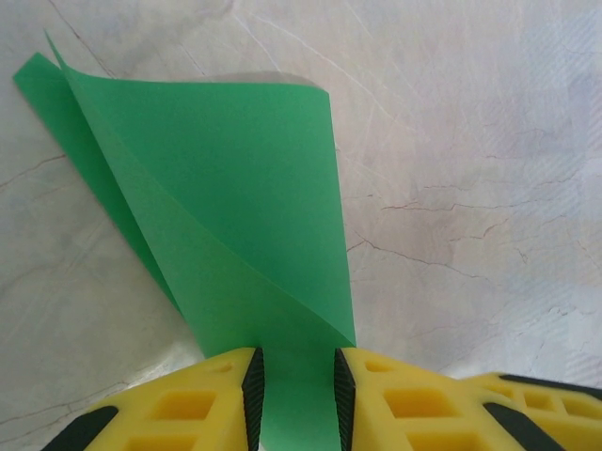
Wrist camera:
Find the offset of the green paper located at [212, 174] from the fingertip point, expressed in the gripper frame.
Answer: 2.4 centimetres left, 4.0 centimetres up, 3.1 centimetres forward
